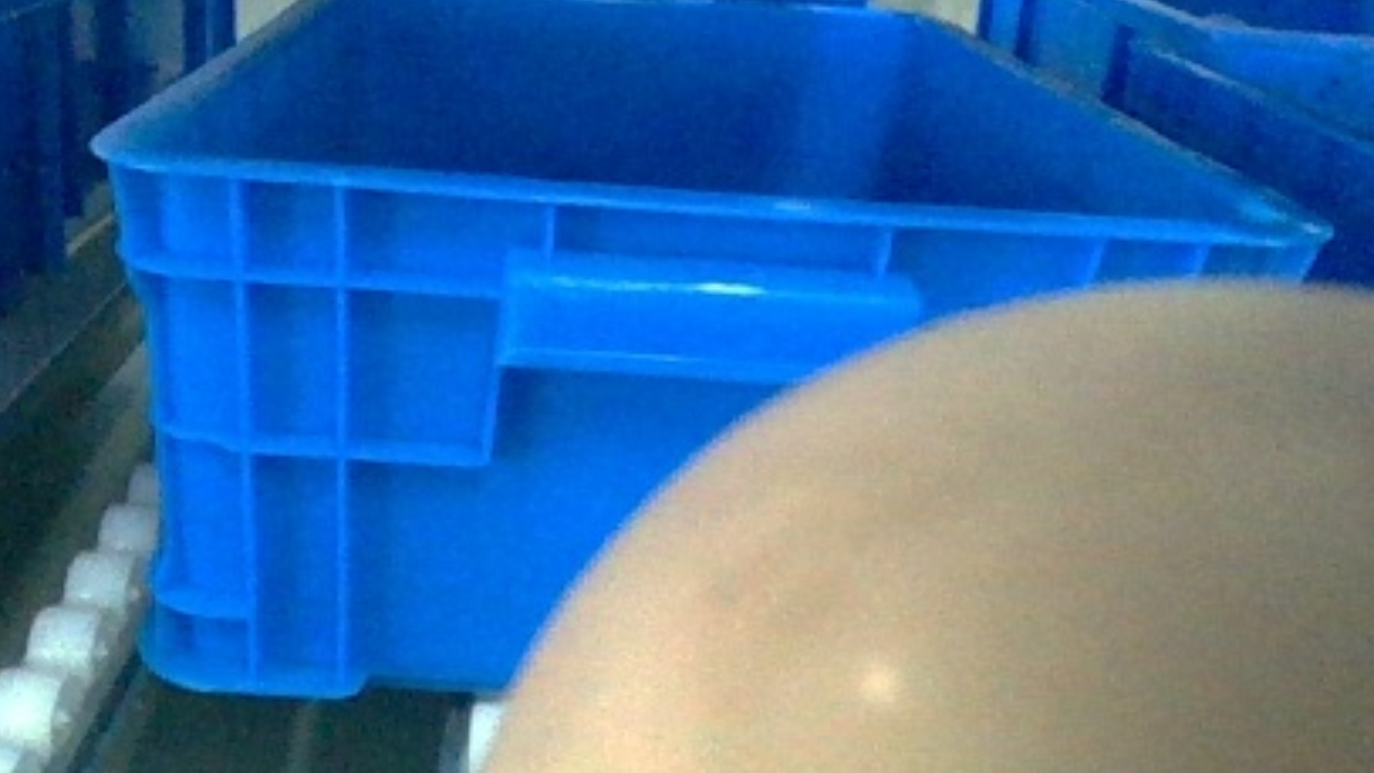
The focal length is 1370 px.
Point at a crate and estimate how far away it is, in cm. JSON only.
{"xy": [474, 244], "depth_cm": 34.3}
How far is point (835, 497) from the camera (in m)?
0.08
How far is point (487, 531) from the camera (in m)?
0.37
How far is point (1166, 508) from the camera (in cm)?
7.0
